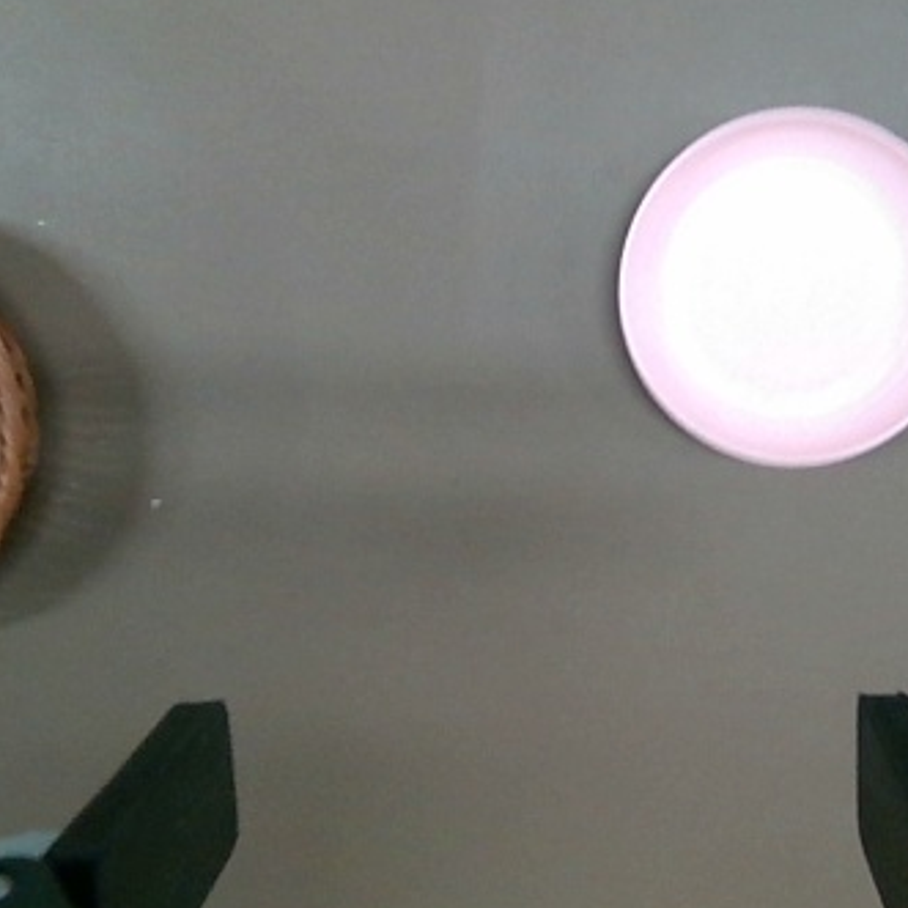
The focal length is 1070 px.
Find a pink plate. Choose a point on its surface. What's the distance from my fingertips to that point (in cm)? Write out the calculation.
Where the fingertips would meet: at (545, 714), depth ≈ 16.4 cm
Pink plate: at (796, 289), depth ≈ 60.5 cm
Ahead = object depth - fingertip depth = 60.5 - 16.4 = 44.1 cm
Right of the fingertips ≈ 11.4 cm
Down from the fingertips ≈ -8.2 cm
Distance = sqrt(ahead^2 + right^2 + down^2) = sqrt(44.1^2 + 11.4^2 + (-8.2)^2) = 46.3 cm
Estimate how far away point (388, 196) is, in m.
0.62
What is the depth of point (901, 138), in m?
0.61
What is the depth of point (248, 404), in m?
0.63
